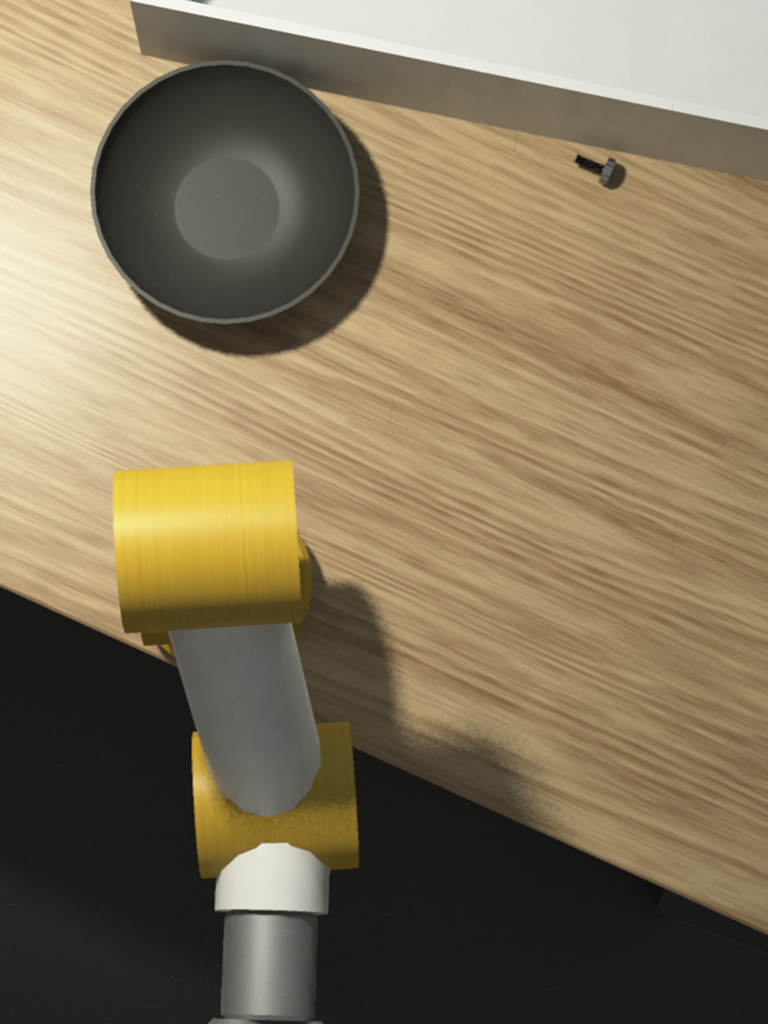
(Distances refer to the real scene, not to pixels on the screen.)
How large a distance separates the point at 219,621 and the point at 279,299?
0.36 meters

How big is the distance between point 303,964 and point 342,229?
495mm

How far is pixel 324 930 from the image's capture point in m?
2.37

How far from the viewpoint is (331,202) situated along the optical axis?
5.425 feet

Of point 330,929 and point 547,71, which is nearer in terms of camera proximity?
point 547,71

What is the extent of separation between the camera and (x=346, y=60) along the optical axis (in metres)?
1.60

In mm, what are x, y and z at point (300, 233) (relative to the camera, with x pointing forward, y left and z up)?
(1664, 58, 192)

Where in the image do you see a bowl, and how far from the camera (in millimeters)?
(224,191), 1670 millimeters

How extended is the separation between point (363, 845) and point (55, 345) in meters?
0.87

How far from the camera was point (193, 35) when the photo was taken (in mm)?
1612

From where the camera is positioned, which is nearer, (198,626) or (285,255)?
(198,626)

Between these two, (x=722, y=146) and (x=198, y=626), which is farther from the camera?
(x=722, y=146)

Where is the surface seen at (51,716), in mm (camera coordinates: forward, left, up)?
(2378, 328, -202)

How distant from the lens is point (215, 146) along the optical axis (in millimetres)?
1672

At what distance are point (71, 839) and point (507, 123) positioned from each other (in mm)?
992

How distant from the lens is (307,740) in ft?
4.78

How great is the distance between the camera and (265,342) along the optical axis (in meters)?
1.66

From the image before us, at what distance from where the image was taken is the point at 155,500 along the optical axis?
1314 millimetres
